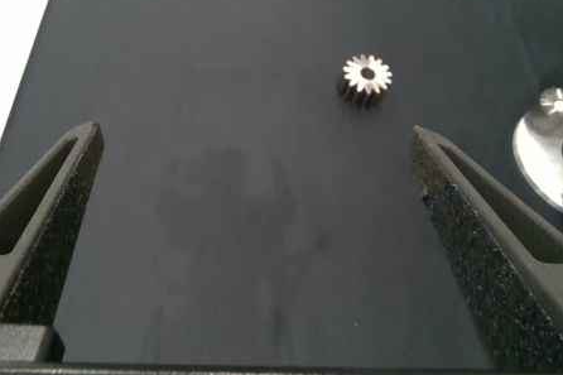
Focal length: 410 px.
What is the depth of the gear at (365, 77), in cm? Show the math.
Physical size ≈ 5.4 cm
Edge pixels: (353, 103), (375, 58)
Size in the image = sqrt((375 - 353)^2 + (103 - 58)^2) = 50 px
Distance = focal length * physical size / size in the image = 410 * 5.4 / 50 = 44.3 cm
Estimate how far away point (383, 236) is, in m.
0.381
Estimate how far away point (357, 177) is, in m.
0.408
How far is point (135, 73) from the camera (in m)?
0.461
